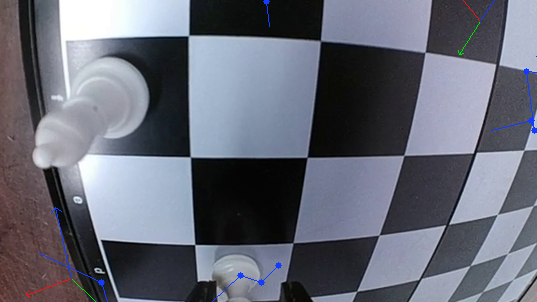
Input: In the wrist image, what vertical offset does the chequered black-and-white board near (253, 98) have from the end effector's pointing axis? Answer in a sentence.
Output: Shift 6.3cm up to line up.
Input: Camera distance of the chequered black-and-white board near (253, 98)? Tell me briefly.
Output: 7.7cm from the camera.
